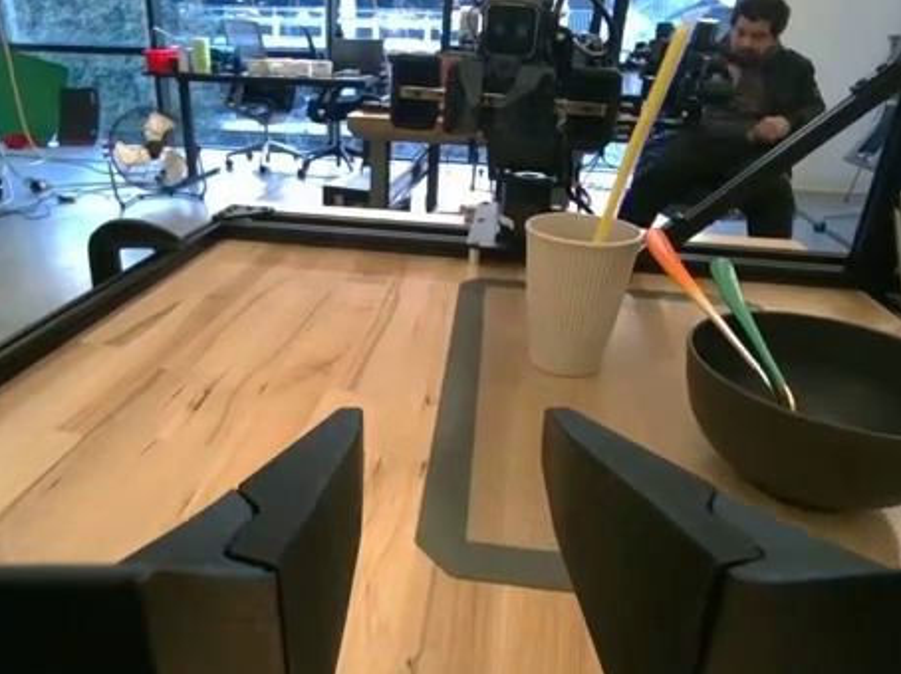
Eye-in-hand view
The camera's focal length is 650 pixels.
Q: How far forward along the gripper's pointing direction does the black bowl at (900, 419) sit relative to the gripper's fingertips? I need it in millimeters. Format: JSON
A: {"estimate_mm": 238}
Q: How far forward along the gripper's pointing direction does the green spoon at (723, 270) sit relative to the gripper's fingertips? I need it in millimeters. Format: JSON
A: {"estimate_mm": 312}
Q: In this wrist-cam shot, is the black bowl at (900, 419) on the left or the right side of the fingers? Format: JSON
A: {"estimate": "right"}
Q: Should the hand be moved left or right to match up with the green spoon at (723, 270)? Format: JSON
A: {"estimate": "right"}
